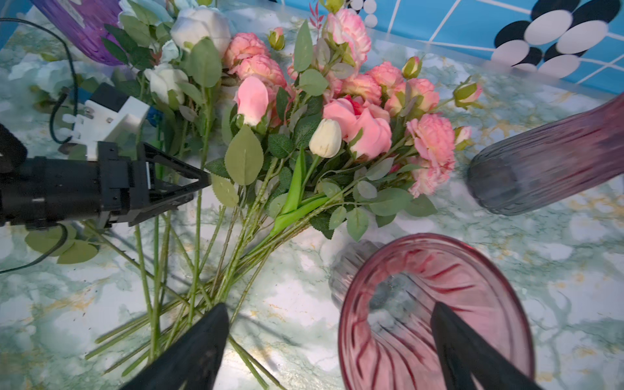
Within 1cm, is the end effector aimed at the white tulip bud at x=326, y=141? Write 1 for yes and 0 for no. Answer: 0
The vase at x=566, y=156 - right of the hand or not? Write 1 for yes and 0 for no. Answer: 1
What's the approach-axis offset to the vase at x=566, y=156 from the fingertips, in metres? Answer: 0.155m
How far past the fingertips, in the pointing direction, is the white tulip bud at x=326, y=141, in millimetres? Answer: 197mm
